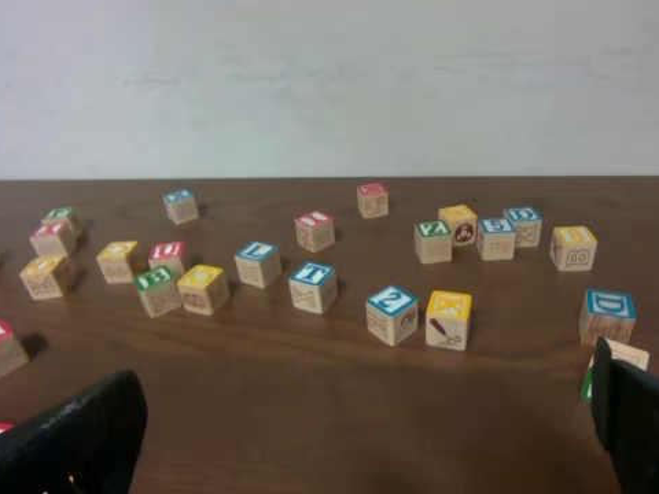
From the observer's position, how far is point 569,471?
23.9 cm

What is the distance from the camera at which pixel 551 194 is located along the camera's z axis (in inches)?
20.72

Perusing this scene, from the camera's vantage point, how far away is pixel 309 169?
64.8cm

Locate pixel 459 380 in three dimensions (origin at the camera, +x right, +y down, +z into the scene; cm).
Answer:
(9.0, 9.3, 30.3)

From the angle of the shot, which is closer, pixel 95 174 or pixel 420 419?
pixel 420 419

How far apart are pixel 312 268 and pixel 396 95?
29.6 centimetres

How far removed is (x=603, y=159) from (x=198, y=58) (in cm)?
54.8

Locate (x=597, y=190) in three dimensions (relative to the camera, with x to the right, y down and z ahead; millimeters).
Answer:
(330, -70, 521)

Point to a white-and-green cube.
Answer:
(634,357)

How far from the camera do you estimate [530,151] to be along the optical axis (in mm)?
567

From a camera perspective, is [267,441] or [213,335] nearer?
[267,441]

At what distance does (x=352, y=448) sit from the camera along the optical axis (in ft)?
0.888

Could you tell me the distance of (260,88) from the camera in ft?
1.974

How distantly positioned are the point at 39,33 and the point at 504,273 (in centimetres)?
67.5

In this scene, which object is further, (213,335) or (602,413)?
(213,335)

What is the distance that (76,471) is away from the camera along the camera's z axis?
73mm

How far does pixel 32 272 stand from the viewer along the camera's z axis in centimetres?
43.2

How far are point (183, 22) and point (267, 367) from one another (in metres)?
0.468
